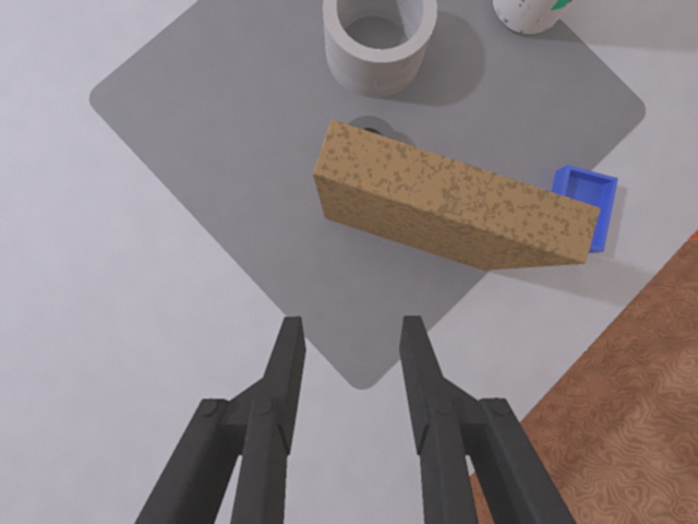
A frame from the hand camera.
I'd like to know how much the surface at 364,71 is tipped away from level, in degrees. 90 degrees
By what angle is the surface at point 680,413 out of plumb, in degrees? 0 degrees
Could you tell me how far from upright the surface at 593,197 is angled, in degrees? 89 degrees
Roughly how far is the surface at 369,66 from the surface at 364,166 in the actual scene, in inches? 5.7 inches
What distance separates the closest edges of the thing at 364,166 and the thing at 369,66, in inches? 3.8 inches
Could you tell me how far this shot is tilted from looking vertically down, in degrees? 4 degrees
